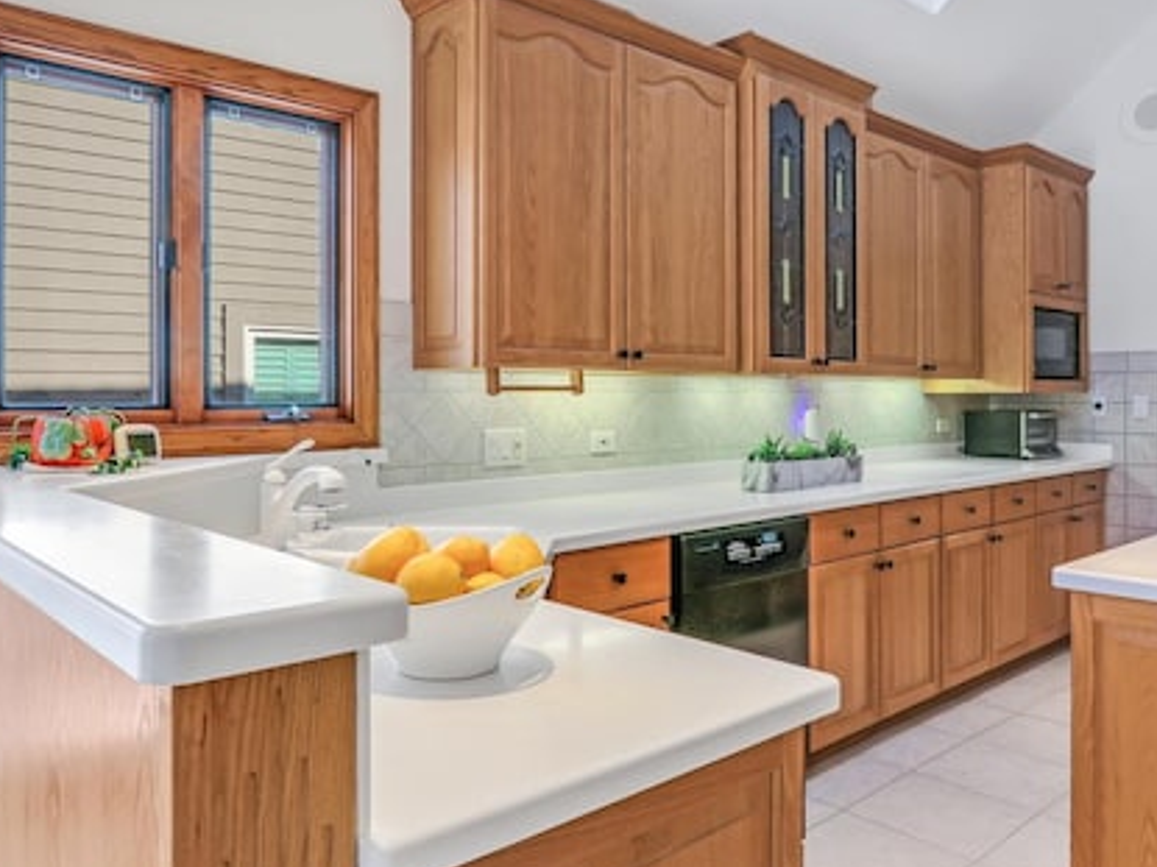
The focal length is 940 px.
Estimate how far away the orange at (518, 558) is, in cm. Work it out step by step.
Endpoints: (489, 557), (545, 557)
Actual size ≈ 6.0 cm
Apparent size = 545 - 489 = 56 px
Distance = focal length * actual size / apparent size = 940 * 6.0 / 56 = 100.7 cm
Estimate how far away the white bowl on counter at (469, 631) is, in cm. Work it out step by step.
Endpoints: (388, 645), (543, 598)
Actual size ≈ 16.6 cm
Apparent size = sqrt((543 - 388)^2 + (645 - 598)^2) = 162 px
Distance = focal length * actual size / apparent size = 940 * 16.6 / 162 = 96.3 cm
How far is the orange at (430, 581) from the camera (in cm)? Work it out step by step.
Endpoints: (396, 579), (464, 579)
Actual size ≈ 6.8 cm
Apparent size = 464 - 396 = 68 px
Distance = focal length * actual size / apparent size = 940 * 6.8 / 68 = 94.0 cm
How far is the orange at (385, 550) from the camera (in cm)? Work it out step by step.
Endpoints: (364, 576), (417, 529)
Actual size ≈ 7.6 cm
Apparent size = sqrt((417 - 364)^2 + (576 - 529)^2) = 71 px
Distance = focal length * actual size / apparent size = 940 * 7.6 / 71 = 100.6 cm
